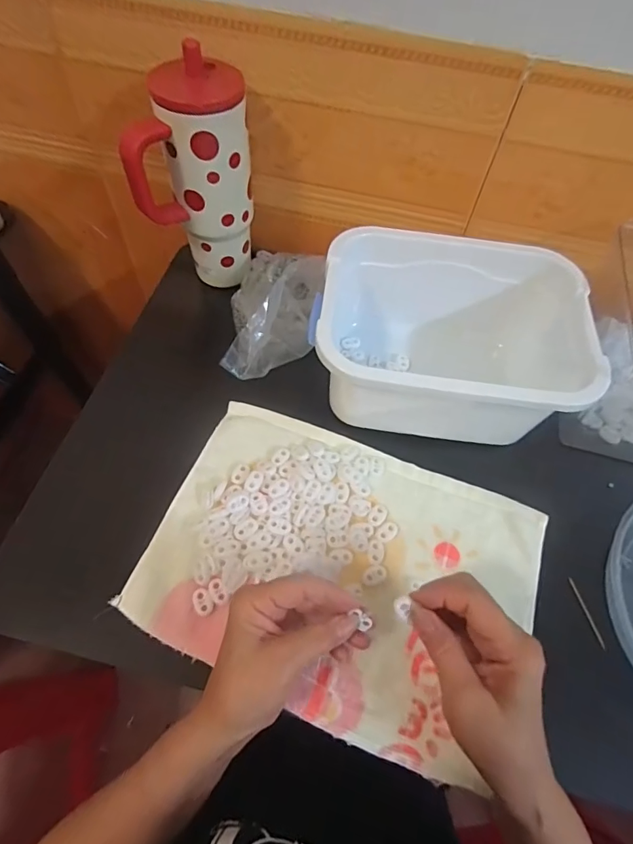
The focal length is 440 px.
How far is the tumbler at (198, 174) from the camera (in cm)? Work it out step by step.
Edge pixels: (190, 38), (209, 286)
True span ≈ 26.7 cm
Apparent span = √((209 − 190)² + (286 − 38)²) = 249 px
Depth = focal length × true span ÷ apparent span = 440 × 26.7 ÷ 249 = 47.2 cm
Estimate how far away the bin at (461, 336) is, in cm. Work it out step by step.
Edge pixels: (314, 347), (601, 347)
True span ≈ 29.1 cm
Apparent span = 601 − 314 = 287 px
Depth = focal length × true span ÷ apparent span = 440 × 29.1 ÷ 287 = 44.6 cm
